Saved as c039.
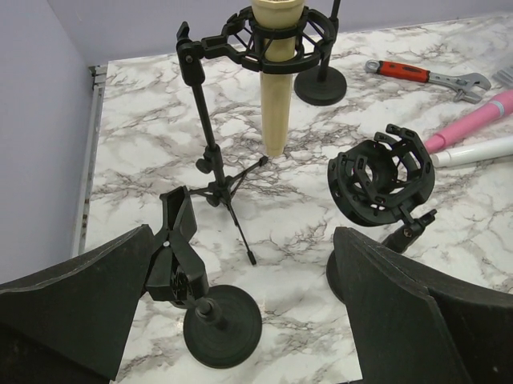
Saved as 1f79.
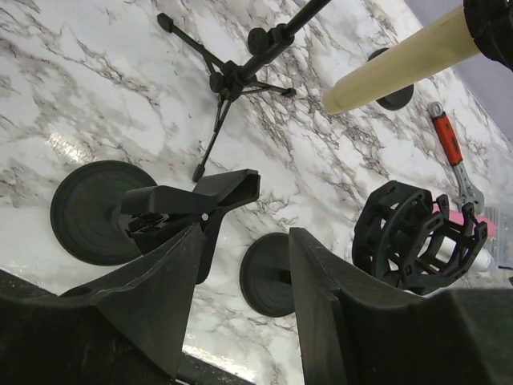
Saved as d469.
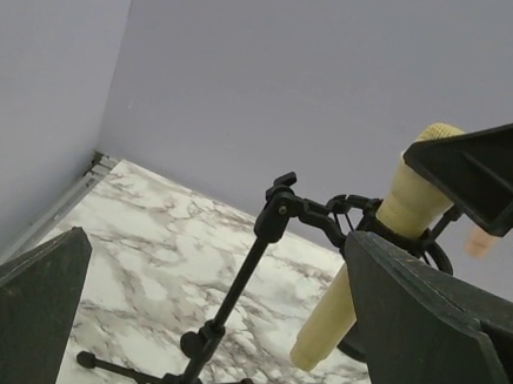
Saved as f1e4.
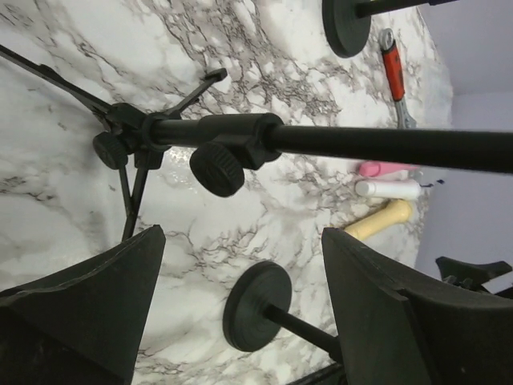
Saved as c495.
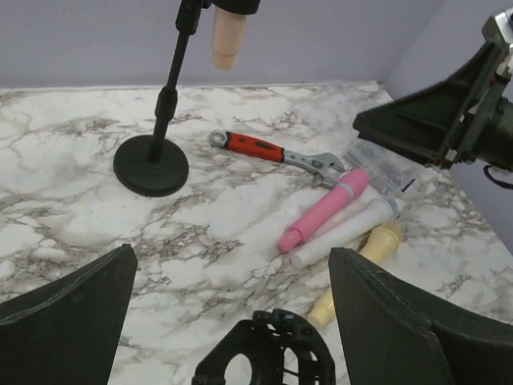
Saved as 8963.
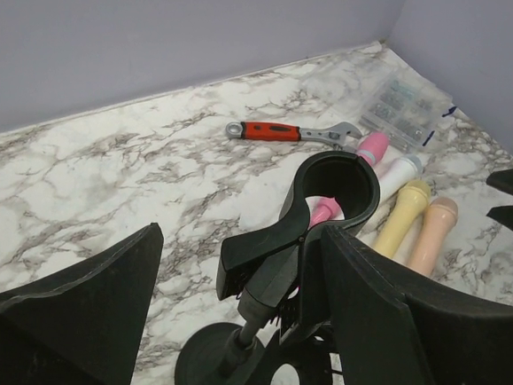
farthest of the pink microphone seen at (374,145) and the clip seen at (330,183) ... The pink microphone.
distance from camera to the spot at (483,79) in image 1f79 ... 66.6 cm.
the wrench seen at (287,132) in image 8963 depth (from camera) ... 61.9 cm.
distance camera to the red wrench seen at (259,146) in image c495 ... 67.0 cm.
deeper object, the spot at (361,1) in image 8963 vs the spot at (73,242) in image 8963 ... The spot at (361,1) in image 8963.
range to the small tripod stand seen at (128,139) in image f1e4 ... 18.3 cm.
